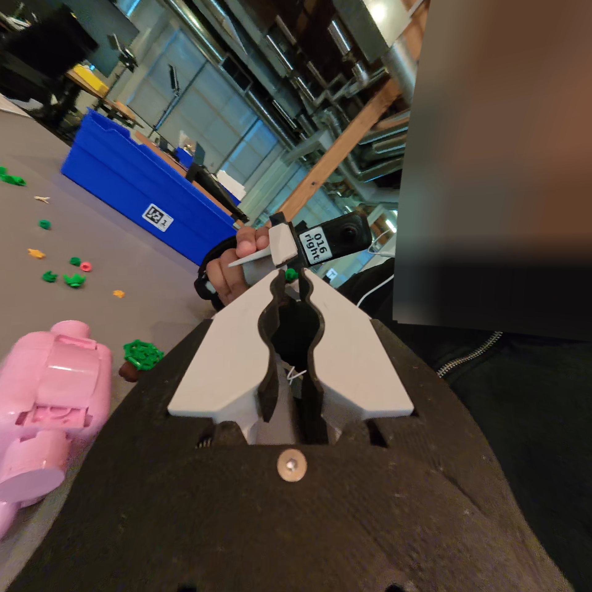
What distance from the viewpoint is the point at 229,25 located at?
379.6 centimetres

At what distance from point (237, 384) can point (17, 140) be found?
532mm

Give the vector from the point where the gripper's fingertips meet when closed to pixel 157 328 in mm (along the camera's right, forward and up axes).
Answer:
(-137, 93, -47)

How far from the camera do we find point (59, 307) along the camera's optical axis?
0.597ft

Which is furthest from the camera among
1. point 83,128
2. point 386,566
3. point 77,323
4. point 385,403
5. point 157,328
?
point 83,128

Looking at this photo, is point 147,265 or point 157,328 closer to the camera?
point 157,328

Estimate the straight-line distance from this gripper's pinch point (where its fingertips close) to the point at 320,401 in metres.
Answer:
0.09

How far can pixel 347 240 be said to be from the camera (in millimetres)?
285

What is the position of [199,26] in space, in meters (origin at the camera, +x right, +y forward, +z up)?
(-1.777, 4.565, 4.950)

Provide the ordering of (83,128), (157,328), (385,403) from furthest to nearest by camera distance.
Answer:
(83,128), (157,328), (385,403)

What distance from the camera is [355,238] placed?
281 millimetres

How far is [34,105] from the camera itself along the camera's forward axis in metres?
1.73

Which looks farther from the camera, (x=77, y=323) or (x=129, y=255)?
(x=129, y=255)

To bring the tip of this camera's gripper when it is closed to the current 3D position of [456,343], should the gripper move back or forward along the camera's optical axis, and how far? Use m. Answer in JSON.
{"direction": "forward", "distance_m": 0.081}

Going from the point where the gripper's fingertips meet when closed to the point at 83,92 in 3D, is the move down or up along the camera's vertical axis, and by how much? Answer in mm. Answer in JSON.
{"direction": "up", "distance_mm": 3246}

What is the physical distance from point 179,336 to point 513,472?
0.948 feet

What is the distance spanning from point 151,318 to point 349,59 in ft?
10.95

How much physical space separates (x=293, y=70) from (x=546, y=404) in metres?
4.84

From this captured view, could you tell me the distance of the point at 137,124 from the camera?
3807 millimetres

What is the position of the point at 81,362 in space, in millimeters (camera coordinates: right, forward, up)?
(-89, 104, -28)

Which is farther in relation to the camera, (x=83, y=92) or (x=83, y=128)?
(x=83, y=92)

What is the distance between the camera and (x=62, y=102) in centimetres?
285.9

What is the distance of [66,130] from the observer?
9.903ft

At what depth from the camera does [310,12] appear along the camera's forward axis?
297.8cm

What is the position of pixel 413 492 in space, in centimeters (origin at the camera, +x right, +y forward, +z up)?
(2.2, 4.6, -3.7)

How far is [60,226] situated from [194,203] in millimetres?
201

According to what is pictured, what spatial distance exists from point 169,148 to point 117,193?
195.0 centimetres
